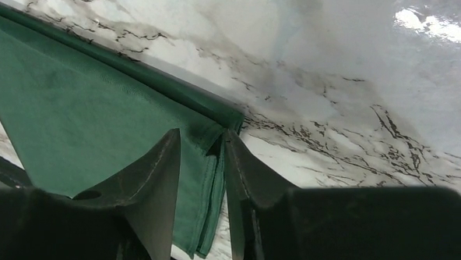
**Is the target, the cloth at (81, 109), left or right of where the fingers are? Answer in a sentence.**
In this image, the cloth at (81, 109) sits on the gripper's left.

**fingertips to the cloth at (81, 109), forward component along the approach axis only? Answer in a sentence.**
To be level with the cloth at (81, 109), the gripper must still advance 0.063 metres.

